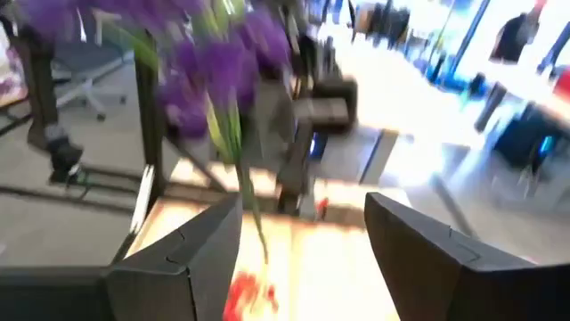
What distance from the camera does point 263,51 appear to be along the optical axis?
0.781 ft

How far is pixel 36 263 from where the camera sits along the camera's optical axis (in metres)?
1.395

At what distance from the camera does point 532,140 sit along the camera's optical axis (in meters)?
2.970

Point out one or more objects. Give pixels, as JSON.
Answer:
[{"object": "purple flower", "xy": [206, 53]}]

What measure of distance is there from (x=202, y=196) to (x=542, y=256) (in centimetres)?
260.0

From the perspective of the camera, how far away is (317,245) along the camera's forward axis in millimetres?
755

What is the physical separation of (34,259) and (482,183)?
3.502m

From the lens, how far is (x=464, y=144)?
149.1 cm

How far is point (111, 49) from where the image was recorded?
8.702 feet

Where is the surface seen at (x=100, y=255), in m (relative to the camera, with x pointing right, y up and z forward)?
(-0.945, -0.504, 1.485)

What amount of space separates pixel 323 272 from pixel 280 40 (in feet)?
1.945

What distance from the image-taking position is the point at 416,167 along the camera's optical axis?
2.848 meters

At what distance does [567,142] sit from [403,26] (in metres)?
2.317

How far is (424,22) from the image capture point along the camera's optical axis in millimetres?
4041

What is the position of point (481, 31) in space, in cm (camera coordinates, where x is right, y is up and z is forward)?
(270.1, 171.5, 391.2)

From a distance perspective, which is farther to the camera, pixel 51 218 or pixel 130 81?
pixel 130 81

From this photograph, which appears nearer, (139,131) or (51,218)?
(51,218)

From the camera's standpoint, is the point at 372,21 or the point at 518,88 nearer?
the point at 518,88
